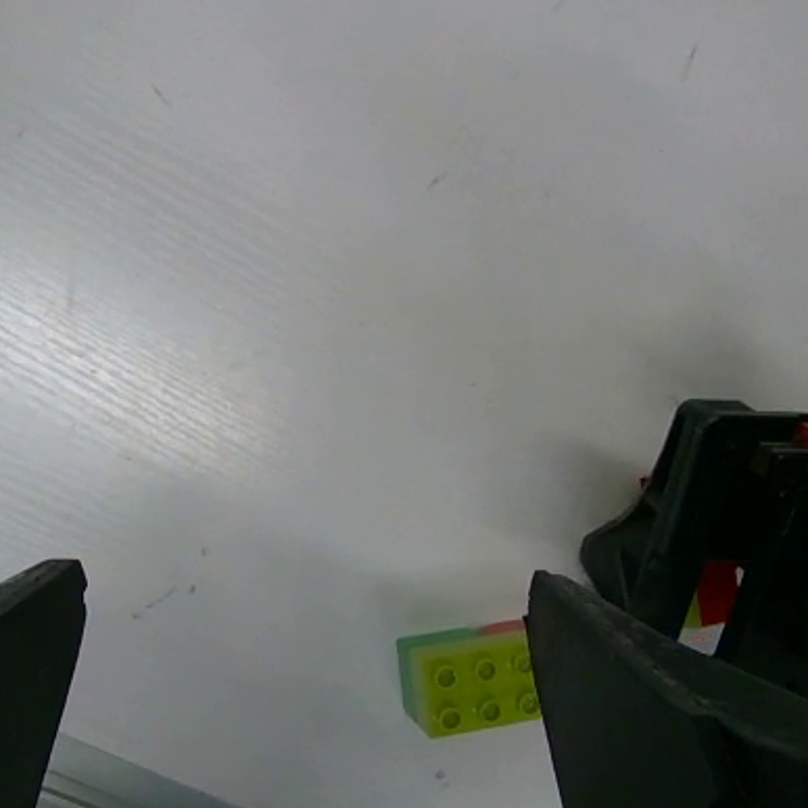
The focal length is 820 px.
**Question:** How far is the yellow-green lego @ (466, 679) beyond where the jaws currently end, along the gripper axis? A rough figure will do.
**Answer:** About 6 cm

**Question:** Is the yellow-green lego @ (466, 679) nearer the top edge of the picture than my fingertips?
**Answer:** Nope

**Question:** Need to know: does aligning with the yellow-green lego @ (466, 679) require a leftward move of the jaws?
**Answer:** Nope

